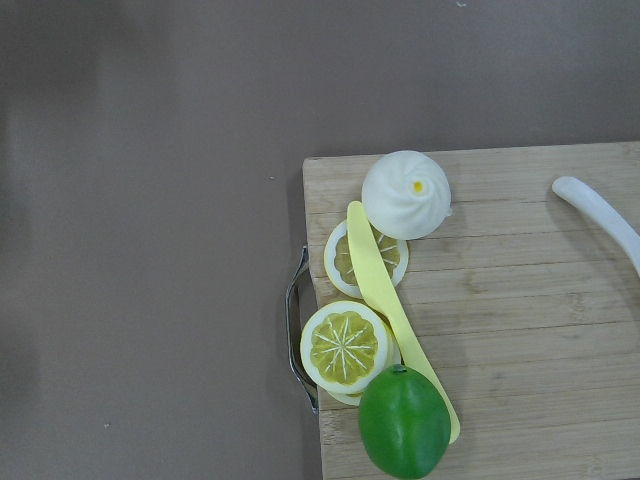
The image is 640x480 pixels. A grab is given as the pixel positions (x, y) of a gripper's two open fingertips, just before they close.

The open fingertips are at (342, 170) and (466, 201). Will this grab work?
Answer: Yes

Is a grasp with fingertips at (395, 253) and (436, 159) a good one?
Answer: Yes

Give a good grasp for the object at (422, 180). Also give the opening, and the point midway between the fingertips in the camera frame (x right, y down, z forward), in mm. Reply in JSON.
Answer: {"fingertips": [[364, 152], [438, 245]], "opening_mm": 81, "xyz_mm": [56, -30, 320]}

